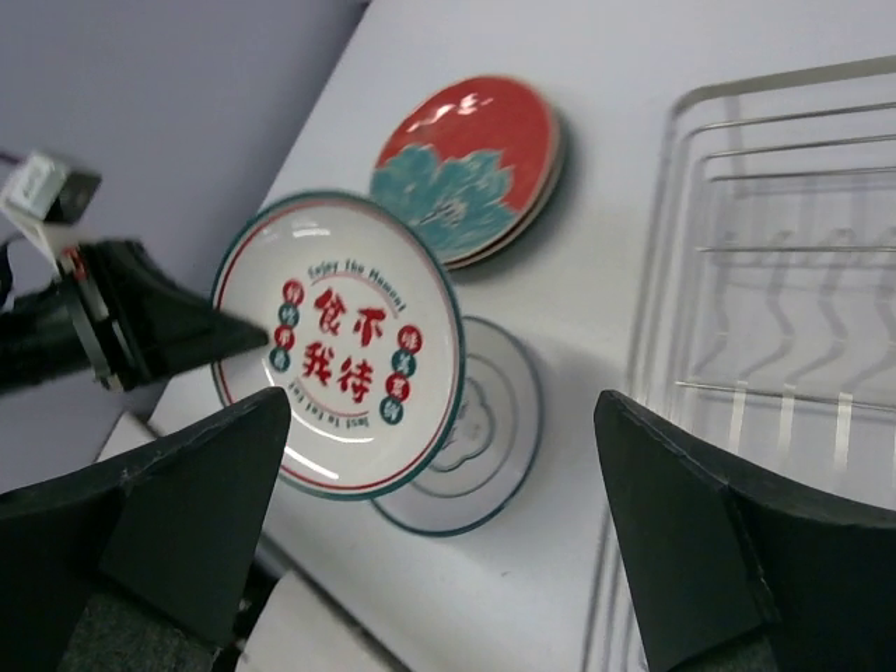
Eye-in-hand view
Operator: Looking at a transparency of this image from its reverse side, is the dish rack at (763, 350) to the right or left?
Robot: left
Operator: Which side of the image centre is crowded by the dish rack at (763, 350), left or right?
Robot: right
